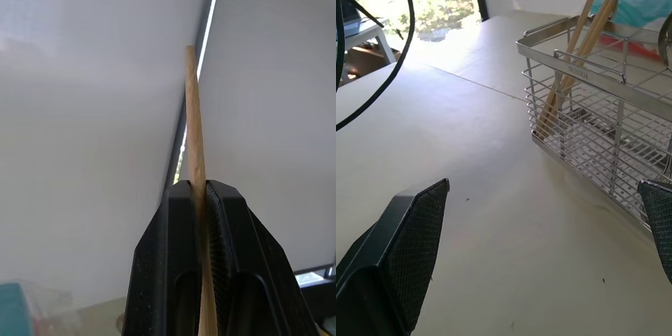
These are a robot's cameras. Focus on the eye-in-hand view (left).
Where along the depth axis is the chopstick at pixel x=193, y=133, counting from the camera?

4.2in

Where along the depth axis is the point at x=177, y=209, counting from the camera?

2.9in

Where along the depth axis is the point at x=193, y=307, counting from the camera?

2.4in

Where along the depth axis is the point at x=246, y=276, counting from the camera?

2.3in

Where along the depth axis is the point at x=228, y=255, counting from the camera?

2.5in

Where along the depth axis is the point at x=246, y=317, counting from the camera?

2.4in

